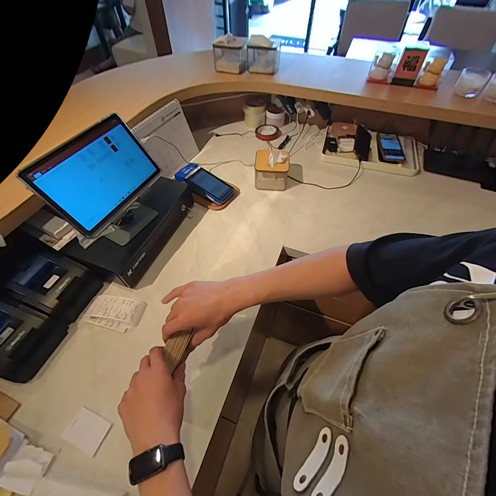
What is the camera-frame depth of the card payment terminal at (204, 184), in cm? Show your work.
Edge pixels: (179, 169), (229, 200)
Real span across the view ~ 19.6 cm
Span in the image = sqrt((229 - 179)**2 + (200 - 169)**2) = 59 px
Focal length ~ 250 px
Depth = focal length * real span / span in the image = 250 * 19.6 / 59 = 83.1 cm
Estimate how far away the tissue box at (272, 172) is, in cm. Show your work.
Edge pixels: (273, 149), (273, 191)
Real span across the view ~ 14.1 cm
Span in the image = 191 - 149 = 42 px
Depth = focal length * real span / span in the image = 250 * 14.1 / 42 = 83.9 cm
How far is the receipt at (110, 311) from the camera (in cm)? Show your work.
Edge pixels: (90, 305), (140, 320)
Real span across the view ~ 12.7 cm
Span in the image = sqrt((140 - 90)**2 + (320 - 305)**2) = 52 px
Depth = focal length * real span / span in the image = 250 * 12.7 / 52 = 61.1 cm
